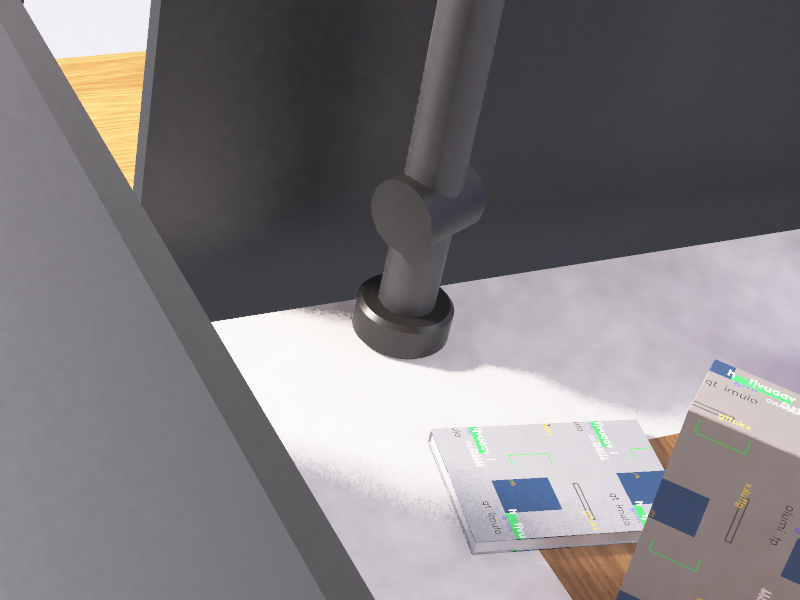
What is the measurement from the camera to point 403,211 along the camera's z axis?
4.168 ft

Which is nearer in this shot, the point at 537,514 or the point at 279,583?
the point at 279,583

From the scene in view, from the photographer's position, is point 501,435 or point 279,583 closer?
point 279,583

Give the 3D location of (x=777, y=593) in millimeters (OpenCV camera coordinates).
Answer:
(249, 194, 1054)

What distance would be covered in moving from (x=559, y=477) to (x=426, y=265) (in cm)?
20.6

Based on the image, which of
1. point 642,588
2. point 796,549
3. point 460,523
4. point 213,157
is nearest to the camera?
point 796,549

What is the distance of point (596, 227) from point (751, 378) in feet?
1.828

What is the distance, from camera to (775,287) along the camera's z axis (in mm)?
1538

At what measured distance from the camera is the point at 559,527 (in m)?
1.198

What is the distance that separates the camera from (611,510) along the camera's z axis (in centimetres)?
122.3

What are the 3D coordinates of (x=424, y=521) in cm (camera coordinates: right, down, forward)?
(1.8, 16.6, 119.7)

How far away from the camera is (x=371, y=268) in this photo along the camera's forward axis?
4.869 ft

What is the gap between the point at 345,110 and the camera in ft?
4.438

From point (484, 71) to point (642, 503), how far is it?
0.354 m

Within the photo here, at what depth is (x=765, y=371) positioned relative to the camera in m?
1.426

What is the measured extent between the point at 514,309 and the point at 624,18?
27.9 cm

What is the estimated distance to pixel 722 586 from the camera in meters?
1.071
